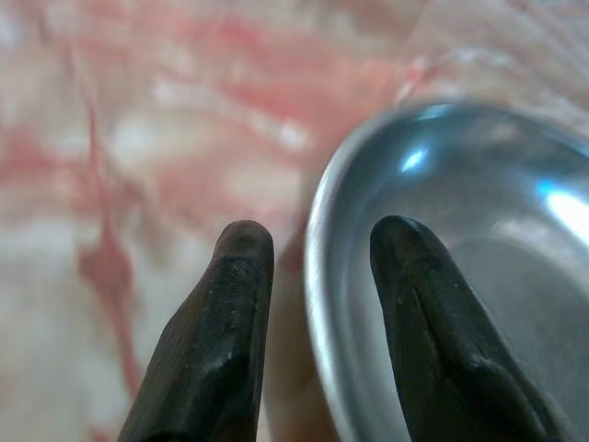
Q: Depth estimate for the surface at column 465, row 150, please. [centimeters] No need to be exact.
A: 17 centimeters
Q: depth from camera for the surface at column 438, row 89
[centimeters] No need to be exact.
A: 23 centimeters
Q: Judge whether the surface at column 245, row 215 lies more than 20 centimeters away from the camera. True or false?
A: false
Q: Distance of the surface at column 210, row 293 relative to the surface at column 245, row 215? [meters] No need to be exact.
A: 0.07 meters
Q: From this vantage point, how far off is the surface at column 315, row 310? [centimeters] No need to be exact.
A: 11 centimeters
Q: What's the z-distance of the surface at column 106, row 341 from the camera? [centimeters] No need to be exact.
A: 10 centimeters
